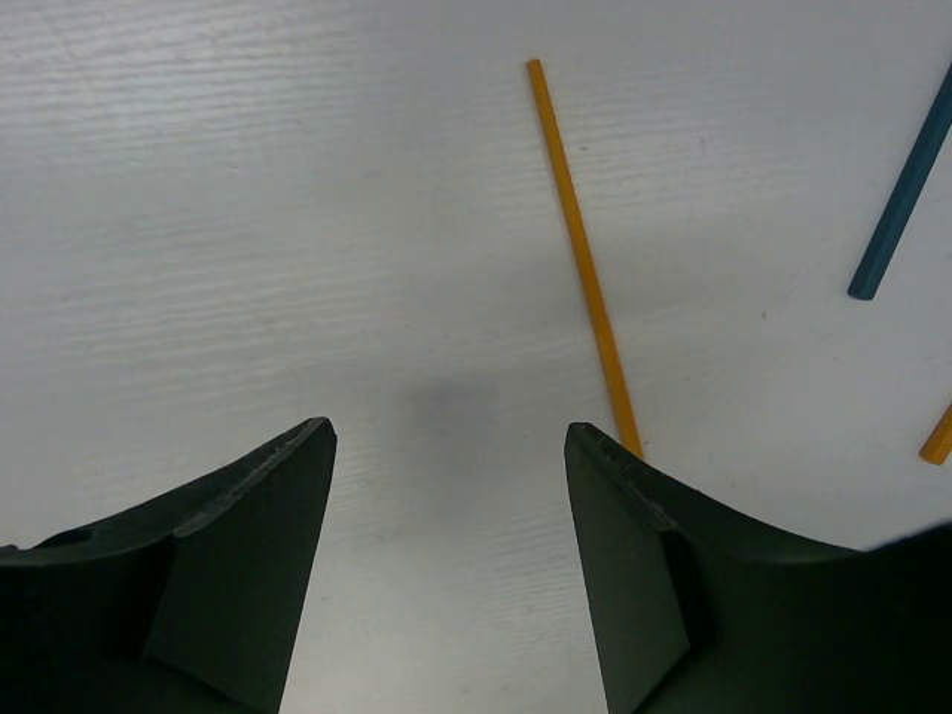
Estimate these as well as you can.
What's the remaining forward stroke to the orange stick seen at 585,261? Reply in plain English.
The fingertips would come level with the orange stick seen at 585,261 after a forward move of 7.0 centimetres.

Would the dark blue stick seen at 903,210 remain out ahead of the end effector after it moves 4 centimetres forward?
yes

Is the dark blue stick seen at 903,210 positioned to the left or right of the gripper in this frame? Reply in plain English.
In this image, the dark blue stick seen at 903,210 sits on the gripper's right.

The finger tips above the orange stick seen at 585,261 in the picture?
No.

